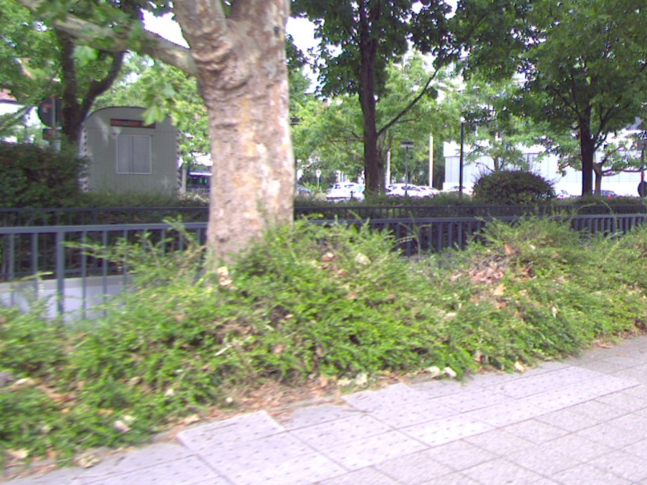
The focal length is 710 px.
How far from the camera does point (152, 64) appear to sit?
536 cm

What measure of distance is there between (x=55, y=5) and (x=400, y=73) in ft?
83.5

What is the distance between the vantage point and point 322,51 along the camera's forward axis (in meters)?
21.3

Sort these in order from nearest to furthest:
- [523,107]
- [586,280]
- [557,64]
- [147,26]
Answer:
[147,26]
[586,280]
[557,64]
[523,107]

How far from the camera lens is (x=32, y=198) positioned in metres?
10.5

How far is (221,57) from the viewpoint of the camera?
4.69 metres

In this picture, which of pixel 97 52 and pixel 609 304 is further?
pixel 609 304

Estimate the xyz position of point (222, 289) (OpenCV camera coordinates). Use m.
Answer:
(-0.60, 0.27, 4.56)

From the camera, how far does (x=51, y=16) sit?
6230mm

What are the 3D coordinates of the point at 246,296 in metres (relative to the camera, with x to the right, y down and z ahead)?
(-0.46, 0.32, 4.56)

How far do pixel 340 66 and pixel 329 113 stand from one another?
861 centimetres

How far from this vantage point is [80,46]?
5.19 meters

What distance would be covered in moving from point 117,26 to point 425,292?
304cm

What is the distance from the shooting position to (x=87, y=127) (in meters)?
16.8

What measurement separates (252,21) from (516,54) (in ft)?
66.2

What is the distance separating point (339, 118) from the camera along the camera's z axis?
97.1ft

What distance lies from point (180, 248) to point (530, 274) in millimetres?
3015

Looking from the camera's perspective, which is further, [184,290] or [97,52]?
[97,52]

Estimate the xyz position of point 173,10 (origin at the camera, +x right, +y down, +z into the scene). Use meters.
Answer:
(-0.93, -1.42, 4.64)

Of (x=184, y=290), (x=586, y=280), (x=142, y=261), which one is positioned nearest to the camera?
(x=184, y=290)

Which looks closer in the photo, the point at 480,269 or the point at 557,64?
the point at 480,269

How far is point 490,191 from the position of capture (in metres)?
16.7

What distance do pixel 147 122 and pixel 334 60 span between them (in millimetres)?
17534
